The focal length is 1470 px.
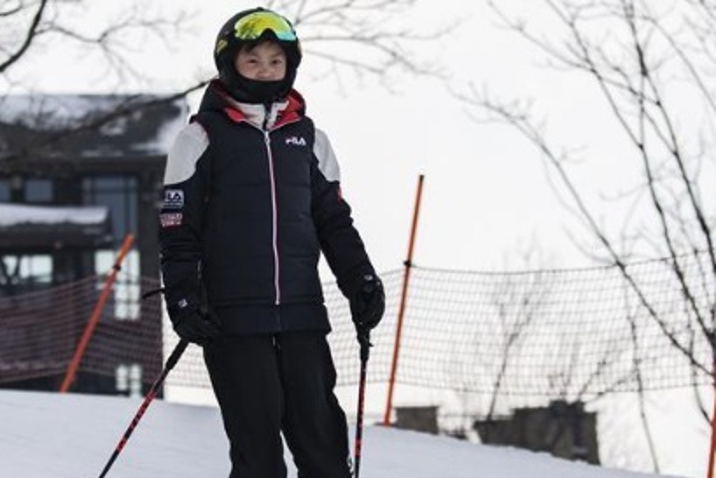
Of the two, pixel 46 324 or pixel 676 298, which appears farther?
pixel 46 324

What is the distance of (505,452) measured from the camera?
820 centimetres

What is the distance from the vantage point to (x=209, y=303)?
4632mm

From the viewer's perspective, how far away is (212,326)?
453 centimetres

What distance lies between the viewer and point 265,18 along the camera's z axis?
4.70 meters

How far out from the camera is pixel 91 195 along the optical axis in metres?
34.0

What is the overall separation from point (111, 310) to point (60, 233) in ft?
35.9

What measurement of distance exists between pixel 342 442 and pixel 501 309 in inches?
438

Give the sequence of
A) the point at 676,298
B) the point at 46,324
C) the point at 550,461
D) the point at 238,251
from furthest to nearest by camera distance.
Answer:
the point at 46,324, the point at 676,298, the point at 550,461, the point at 238,251

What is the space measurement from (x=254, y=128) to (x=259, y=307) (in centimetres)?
57

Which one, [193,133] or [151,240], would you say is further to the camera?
[151,240]

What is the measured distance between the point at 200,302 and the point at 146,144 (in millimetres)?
28668

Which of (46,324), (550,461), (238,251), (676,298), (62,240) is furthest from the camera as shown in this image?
(62,240)

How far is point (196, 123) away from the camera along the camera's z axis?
186 inches

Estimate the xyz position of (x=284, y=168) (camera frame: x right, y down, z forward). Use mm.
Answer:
(-234, -223, 4702)

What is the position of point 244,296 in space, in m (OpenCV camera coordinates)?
(-0.35, 0.18, 4.60)

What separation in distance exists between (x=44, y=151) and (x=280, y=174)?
608 inches

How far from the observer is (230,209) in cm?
465

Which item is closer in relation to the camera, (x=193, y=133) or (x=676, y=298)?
(x=193, y=133)

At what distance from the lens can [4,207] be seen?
104ft

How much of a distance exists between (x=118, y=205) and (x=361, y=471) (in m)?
27.5

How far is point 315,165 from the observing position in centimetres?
488

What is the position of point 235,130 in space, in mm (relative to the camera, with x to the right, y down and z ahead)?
(-388, -344, 4691)
